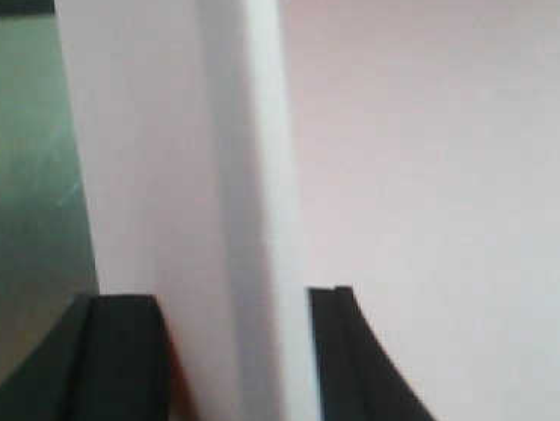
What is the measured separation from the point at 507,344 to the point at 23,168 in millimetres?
204

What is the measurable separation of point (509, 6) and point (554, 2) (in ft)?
0.059

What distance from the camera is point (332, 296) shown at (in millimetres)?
100

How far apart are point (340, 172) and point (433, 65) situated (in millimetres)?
45

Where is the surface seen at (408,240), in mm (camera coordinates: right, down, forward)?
(36, 8, 215)

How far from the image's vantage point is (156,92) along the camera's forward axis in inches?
4.05

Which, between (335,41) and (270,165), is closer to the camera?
(270,165)

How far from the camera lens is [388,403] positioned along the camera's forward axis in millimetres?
82

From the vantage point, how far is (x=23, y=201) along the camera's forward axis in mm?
308

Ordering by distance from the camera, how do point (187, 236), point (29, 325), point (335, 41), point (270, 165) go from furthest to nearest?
point (29, 325) → point (335, 41) → point (187, 236) → point (270, 165)

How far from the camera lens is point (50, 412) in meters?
0.077

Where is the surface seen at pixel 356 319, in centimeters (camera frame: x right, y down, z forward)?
(0.9, 1.3, 9.5)

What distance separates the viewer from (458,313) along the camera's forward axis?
222 millimetres

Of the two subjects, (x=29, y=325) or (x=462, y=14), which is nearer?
(x=462, y=14)

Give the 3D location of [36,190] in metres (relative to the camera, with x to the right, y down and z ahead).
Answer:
(-0.104, -0.008, 0.312)

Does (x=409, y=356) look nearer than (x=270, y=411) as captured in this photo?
No

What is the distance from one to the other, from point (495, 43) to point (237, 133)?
17.1 cm

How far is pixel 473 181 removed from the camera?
22.5 centimetres

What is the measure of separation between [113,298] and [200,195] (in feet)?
0.081

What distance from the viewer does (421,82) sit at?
217 mm

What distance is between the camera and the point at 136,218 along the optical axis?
12.1 centimetres

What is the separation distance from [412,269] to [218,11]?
0.489ft

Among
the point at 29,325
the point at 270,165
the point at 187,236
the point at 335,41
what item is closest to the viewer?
the point at 270,165
